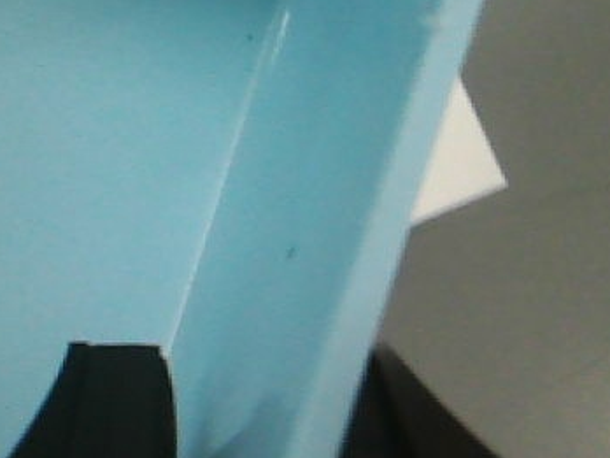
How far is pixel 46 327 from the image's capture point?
191 mm

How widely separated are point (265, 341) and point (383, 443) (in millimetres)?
31

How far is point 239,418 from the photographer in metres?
0.114

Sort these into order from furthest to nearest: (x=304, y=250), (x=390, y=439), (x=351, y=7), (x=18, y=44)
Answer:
(x=18, y=44) > (x=351, y=7) > (x=304, y=250) > (x=390, y=439)

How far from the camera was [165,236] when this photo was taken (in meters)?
0.194

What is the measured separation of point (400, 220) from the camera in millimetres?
96

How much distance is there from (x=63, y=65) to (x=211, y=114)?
0.035 metres

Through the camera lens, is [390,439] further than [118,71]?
No

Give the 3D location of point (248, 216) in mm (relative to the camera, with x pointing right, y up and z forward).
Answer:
(-11, 2, 162)

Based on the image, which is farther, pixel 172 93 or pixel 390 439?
pixel 172 93

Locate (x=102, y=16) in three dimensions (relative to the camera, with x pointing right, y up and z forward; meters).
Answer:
(-0.045, 0.048, 0.189)

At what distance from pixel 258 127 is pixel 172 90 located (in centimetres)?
2.7

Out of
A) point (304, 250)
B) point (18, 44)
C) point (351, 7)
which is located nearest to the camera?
point (304, 250)

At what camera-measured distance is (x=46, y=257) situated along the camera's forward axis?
0.625ft

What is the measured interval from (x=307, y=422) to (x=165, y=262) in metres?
0.112

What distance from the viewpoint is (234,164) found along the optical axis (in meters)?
0.190

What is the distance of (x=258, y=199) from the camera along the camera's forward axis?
159 millimetres

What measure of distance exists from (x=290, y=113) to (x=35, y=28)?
0.223ft

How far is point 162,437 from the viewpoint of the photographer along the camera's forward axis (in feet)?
0.303

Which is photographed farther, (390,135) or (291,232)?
(291,232)

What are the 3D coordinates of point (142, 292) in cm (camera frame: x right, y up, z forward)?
(-3.7, -1.4, 19.3)

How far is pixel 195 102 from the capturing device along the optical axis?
0.636 feet
